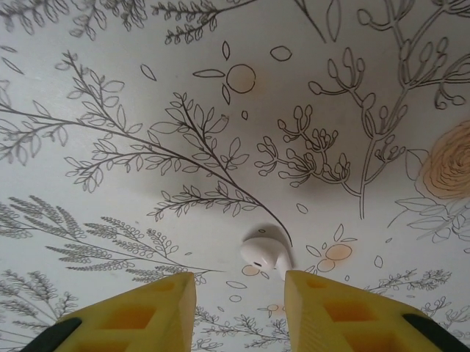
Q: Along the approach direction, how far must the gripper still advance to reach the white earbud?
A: 2.4 centimeters.
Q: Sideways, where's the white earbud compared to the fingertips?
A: Right by 0.9 centimeters.
